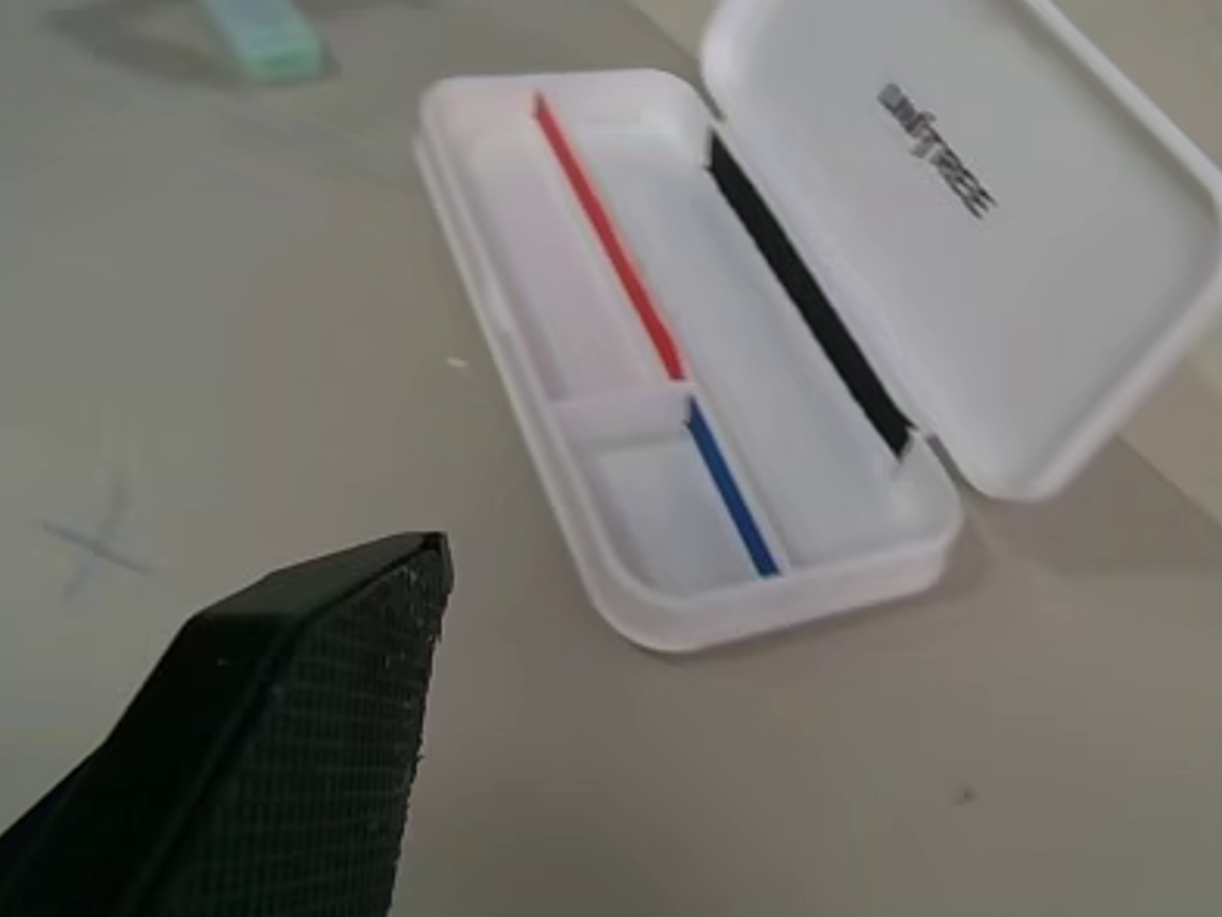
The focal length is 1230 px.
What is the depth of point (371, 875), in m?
0.082
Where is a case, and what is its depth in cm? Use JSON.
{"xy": [729, 380], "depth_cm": 31.6}
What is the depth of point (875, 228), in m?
0.336
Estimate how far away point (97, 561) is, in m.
0.247
